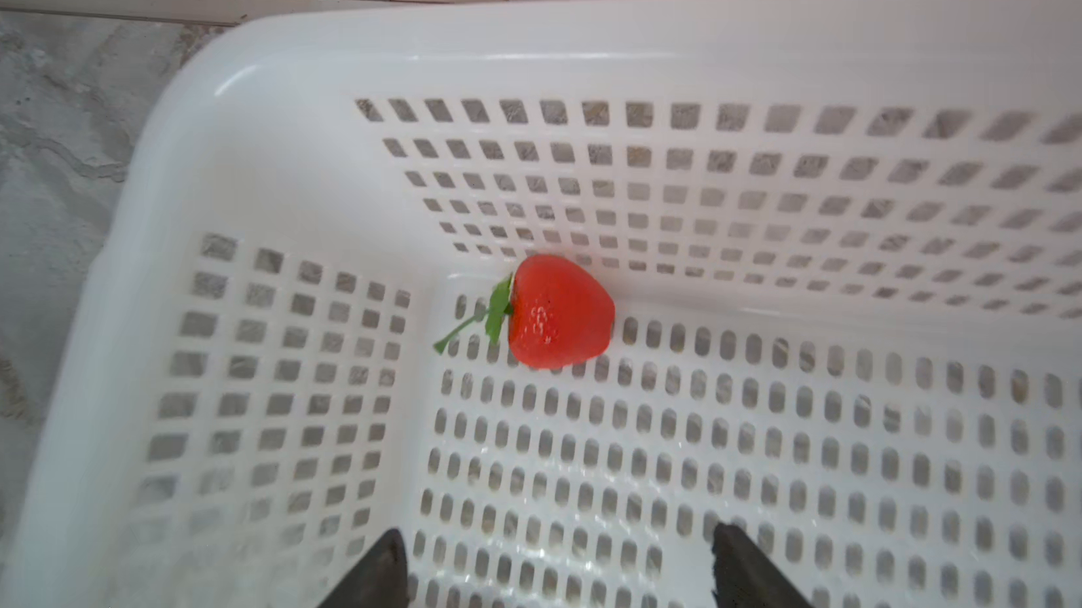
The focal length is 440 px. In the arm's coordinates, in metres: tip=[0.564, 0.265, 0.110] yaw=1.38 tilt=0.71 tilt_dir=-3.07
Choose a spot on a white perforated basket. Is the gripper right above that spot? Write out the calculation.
White perforated basket: pixel (885, 201)
Going straight down, the gripper lands at: (615, 485)
Gap right in the picture ≈ 0.080 m
Gap up in the picture ≈ 0.079 m
Picture right, in the arm's axes = (cos(yaw), sin(yaw)) = (cos(1.38), sin(1.38)) = (0.190, 0.982)
Picture up, in the arm's axes = (-sin(yaw), cos(yaw)) = (-0.982, 0.190)
Move = gap right × picture right + gap up × picture up = 0.080 × (0.190, 0.982) + 0.079 × (-0.982, 0.190) = (-0.062, 0.094) m
New position = tip + move = (0.564, 0.265) + (-0.062, 0.094) = (0.502, 0.359) m
Length of the move = √((-0.062)² + 0.094²) = 0.113 m
Lined up (within 0.02 m)? 0.113 ≥ 0.02, so no
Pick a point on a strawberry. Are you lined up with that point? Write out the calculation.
Strawberry: pixel (558, 307)
Going straight down, the gripper lands at: (615, 485)
Gap right in the picture ≈ -0.014 m
Gap up in the picture ≈ 0.060 m
Picture right, in the arm's axes = (cos(yaw), sin(yaw)) = (cos(1.38), sin(1.38)) = (0.190, 0.982)
Picture up, in the arm's axes = (-sin(yaw), cos(yaw)) = (-0.982, 0.190)
Move = gap right × picture right + gap up × picture up = -0.014 × (0.190, 0.982) + 0.060 × (-0.982, 0.190) = (-0.062, -0.002) m
New position = tip + move = (0.564, 0.265) + (-0.062, -0.002) = (0.502, 0.263) m
Length of the move = √((-0.062)² + (-0.002)²) = 0.062 m
Lined up (within 0.02 m)? 0.062 ≥ 0.02, so no
